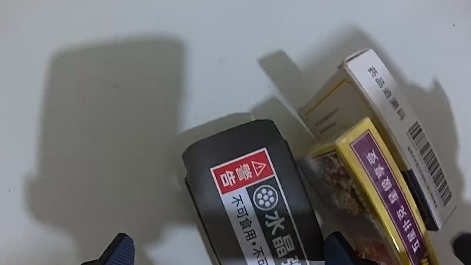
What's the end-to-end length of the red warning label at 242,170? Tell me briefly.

Best guess, 2.7 cm.

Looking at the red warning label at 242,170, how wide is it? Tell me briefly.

1.3 cm wide.

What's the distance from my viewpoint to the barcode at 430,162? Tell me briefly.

8.5 cm from the camera.

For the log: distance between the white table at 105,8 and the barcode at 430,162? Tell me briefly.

Roughly 21.9 cm.

